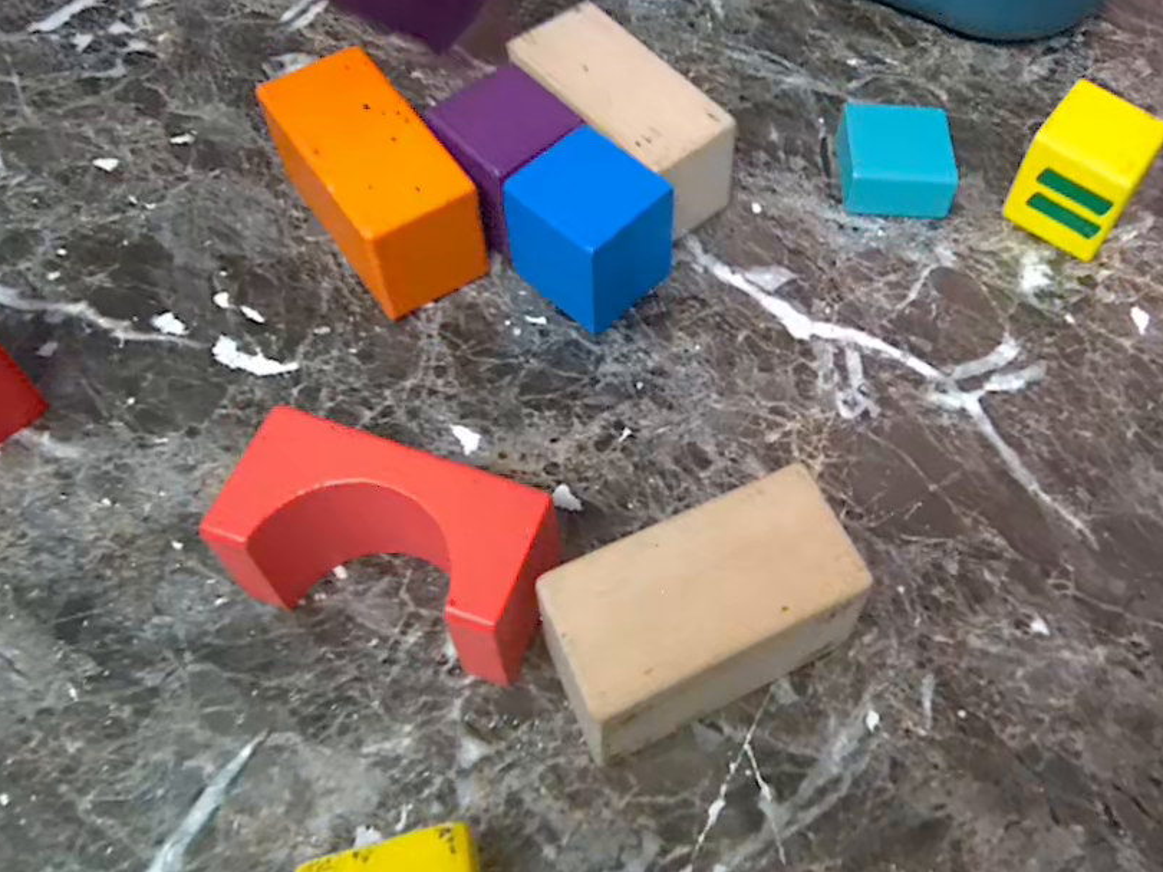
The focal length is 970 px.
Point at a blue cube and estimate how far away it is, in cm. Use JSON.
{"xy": [587, 204], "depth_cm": 23.2}
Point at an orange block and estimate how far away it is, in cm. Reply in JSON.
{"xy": [376, 175], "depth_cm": 23.2}
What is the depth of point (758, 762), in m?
0.198
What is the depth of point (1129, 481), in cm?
23.9
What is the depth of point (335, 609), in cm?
20.7
